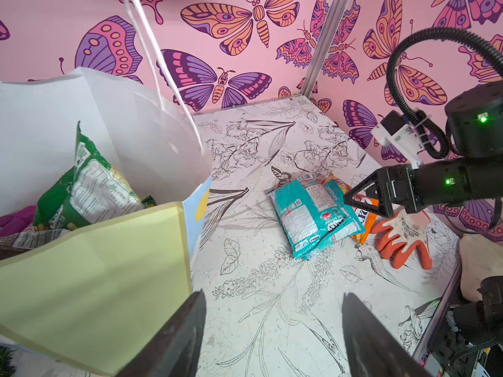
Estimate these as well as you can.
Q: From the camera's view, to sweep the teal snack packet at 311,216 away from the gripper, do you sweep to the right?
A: yes
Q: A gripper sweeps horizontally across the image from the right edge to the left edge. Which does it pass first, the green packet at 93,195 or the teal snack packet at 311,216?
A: the teal snack packet
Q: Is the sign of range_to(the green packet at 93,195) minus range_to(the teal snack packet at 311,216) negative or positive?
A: negative
